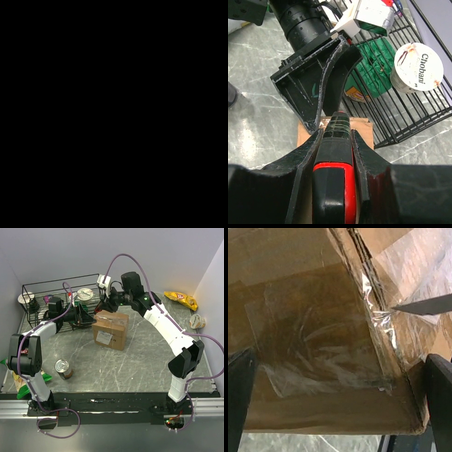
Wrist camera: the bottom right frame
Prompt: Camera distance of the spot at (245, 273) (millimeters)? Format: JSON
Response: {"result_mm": 129}

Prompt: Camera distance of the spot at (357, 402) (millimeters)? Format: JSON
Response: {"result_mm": 135}

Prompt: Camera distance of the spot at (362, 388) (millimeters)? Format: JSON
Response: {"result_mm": 131}

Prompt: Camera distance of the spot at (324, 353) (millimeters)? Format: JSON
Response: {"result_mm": 131}

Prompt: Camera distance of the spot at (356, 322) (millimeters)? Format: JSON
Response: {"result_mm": 118}

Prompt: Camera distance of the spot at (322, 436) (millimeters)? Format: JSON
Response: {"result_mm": 423}

